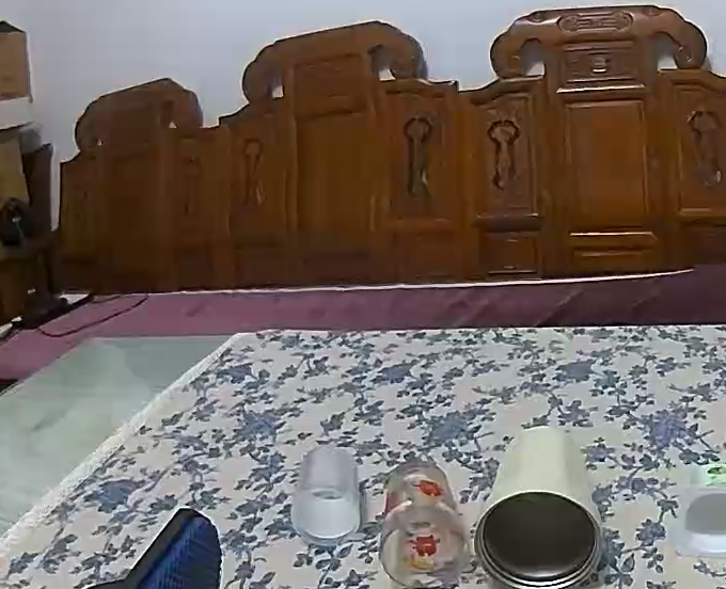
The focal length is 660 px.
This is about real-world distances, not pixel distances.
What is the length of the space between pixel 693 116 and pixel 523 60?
1.438ft

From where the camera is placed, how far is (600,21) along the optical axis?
1424mm

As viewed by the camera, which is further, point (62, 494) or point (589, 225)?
point (589, 225)

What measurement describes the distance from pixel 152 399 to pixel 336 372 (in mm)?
272

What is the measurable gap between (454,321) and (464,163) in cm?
47.5

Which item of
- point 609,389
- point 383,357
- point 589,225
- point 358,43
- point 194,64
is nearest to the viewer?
point 609,389

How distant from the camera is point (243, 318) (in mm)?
1574

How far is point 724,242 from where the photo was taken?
1.362 metres

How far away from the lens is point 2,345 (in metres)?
1.666

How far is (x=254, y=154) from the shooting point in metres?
1.829

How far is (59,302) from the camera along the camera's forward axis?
1.964 meters

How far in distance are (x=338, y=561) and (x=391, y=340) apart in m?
0.491

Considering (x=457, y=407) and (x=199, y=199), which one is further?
(x=199, y=199)

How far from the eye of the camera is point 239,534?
572 mm

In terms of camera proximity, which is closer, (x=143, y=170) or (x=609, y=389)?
(x=609, y=389)

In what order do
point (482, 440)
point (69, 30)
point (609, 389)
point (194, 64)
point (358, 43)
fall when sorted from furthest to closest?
point (69, 30) → point (194, 64) → point (358, 43) → point (609, 389) → point (482, 440)

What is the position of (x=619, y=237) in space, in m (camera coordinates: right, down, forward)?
(0.598, -0.140, 1.461)

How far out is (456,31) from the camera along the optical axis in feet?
5.197

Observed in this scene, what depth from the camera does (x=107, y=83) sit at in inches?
80.09

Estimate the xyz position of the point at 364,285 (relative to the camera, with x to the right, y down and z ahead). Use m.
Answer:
(0.004, -0.024, 1.729)

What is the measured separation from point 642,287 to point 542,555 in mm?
1025

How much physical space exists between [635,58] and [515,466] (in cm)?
128.5

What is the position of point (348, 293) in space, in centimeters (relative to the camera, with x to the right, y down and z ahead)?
(-3.6, -0.1, 163.6)
